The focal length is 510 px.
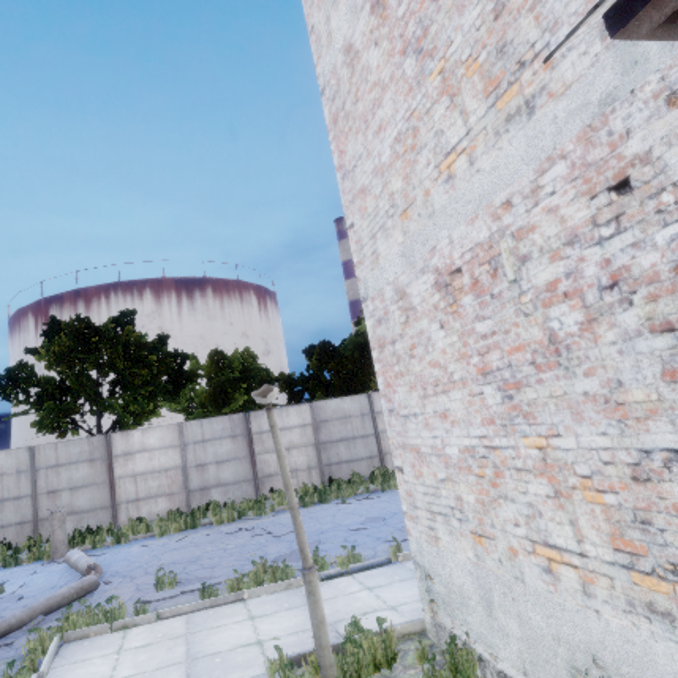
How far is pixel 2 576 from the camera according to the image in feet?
45.7

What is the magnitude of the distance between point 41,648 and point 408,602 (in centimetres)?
571

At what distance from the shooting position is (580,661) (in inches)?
165

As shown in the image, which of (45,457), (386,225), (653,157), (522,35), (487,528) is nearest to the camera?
(653,157)

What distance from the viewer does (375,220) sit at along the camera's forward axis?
6637 mm

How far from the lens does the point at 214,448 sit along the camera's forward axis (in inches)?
852

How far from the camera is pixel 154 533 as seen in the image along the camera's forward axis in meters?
17.0

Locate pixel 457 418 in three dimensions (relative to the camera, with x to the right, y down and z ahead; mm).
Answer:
(1182, 789, 5386)

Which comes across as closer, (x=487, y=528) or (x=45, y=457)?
(x=487, y=528)

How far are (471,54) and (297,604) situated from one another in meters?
8.27

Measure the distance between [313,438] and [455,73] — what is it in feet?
64.5

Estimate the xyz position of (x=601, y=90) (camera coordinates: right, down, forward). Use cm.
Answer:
(161, -155, 320)

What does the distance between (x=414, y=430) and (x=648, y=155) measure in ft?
13.5

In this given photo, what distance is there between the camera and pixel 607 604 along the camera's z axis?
384cm

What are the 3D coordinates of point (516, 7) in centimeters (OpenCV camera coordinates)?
(130, -248, 375)

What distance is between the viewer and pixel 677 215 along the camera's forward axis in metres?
2.90

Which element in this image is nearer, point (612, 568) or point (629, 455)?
point (629, 455)

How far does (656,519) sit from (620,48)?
2829 mm

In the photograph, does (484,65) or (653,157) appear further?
(484,65)

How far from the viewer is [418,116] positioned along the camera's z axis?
5.26m

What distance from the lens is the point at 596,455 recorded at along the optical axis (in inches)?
146

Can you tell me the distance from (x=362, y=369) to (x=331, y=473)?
695 cm

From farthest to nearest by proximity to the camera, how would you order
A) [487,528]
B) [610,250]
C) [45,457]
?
[45,457] > [487,528] > [610,250]
